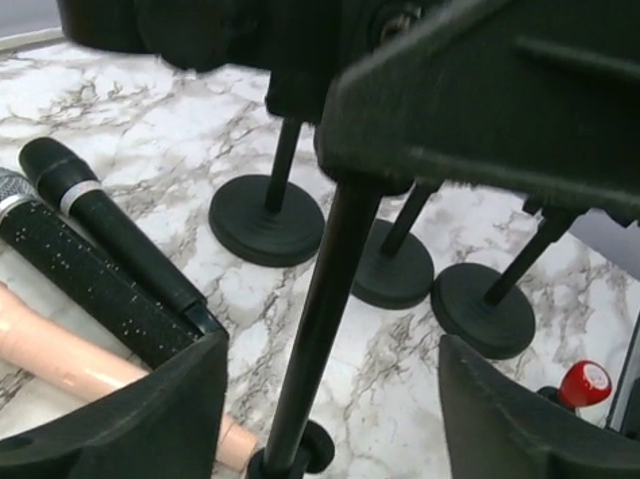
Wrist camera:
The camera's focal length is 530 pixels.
Q: The stand at pixel (263,219), left or right of the fingertips, and how much? In inches, please. Roughly is fine.
A: In the left-right direction, the stand at pixel (263,219) is displaced from the claw by 3 inches left.
Q: Is the gripper going to be short of the stand at pixel (263,219) even after moving 6 inches in the direction it points?
A: Yes
Q: In which direction and by how much should the end effector translate sideways to align with the black microphone at pixel (62,178)? In inches, please. Roughly is fine.
A: The lateral offset of the black microphone at pixel (62,178) from the gripper fingertips is 9 inches left.
